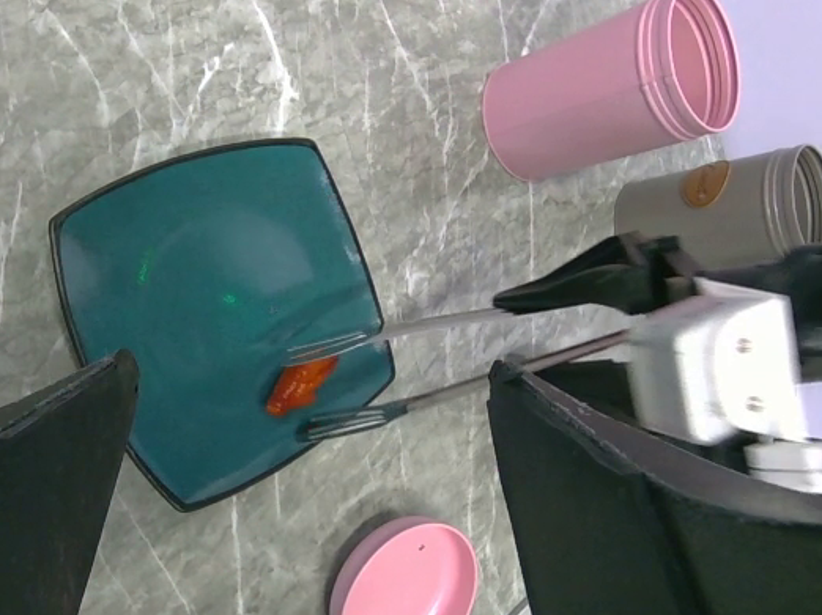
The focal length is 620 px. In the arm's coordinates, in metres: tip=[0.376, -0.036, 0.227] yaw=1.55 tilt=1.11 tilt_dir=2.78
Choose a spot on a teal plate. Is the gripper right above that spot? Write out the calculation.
Teal plate: pixel (213, 260)
Going straight down, the gripper lands at: (95, 372)
Gap right in the image ≈ 0.058 m
Gap up in the image ≈ 0.064 m
Image right, in the arm's axes = (cos(yaw), sin(yaw)) = (cos(1.55), sin(1.55)) = (0.021, 1.000)
Image up, in the arm's axes = (-sin(yaw), cos(yaw)) = (-1.000, 0.021)
Move = gap right × image right + gap up × image up = 0.058 × (0.021, 1.000) + 0.064 × (-1.000, 0.021) = (-0.063, 0.059) m
New position = tip + move = (0.376, -0.036) + (-0.063, 0.059) = (0.313, 0.023) m
Distance to move = √((-0.063)² + 0.059²) = 0.086 m
Lined up (within 0.02 m)? 0.086 ≥ 0.02, so no
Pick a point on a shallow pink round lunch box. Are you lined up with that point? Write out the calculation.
Shallow pink round lunch box: pixel (405, 587)
Going straight down, the gripper lands at: (95, 372)
Gap right in the image ≈ 0.216 m
Gap up in the image ≈ -0.147 m
Image right, in the arm's axes = (cos(yaw), sin(yaw)) = (cos(1.55), sin(1.55)) = (0.021, 1.000)
Image up, in the arm's axes = (-sin(yaw), cos(yaw)) = (-1.000, 0.021)
Move = gap right × image right + gap up × image up = 0.216 × (0.021, 1.000) + (-0.147) × (-1.000, 0.021) = (0.152, 0.213) m
New position = tip + move = (0.376, -0.036) + (0.152, 0.213) = (0.528, 0.177) m
Distance to move = √(0.152² + 0.213²) = 0.262 m
Lined up (within 0.02 m)? 0.262 ≥ 0.02, so no
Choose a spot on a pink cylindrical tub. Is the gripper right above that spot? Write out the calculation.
Pink cylindrical tub: pixel (643, 82)
Going straight down, the gripper lands at: (95, 372)
Gap right in the image ≈ 0.306 m
Gap up in the image ≈ 0.196 m
Image right, in the arm's axes = (cos(yaw), sin(yaw)) = (cos(1.55), sin(1.55)) = (0.021, 1.000)
Image up, in the arm's axes = (-sin(yaw), cos(yaw)) = (-1.000, 0.021)
Move = gap right × image right + gap up × image up = 0.306 × (0.021, 1.000) + 0.196 × (-1.000, 0.021) = (-0.190, 0.310) m
New position = tip + move = (0.376, -0.036) + (-0.190, 0.310) = (0.186, 0.274) m
Distance to move = √((-0.190)² + 0.310²) = 0.364 m
Lined up (within 0.02 m)? 0.364 ≥ 0.02, so no
